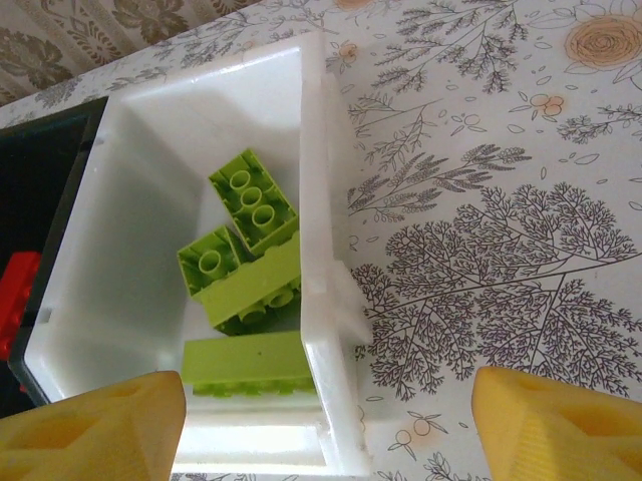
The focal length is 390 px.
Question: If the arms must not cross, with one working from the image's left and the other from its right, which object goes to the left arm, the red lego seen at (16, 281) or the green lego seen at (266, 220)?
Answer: the red lego

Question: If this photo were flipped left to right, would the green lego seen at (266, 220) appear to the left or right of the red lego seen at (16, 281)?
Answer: left

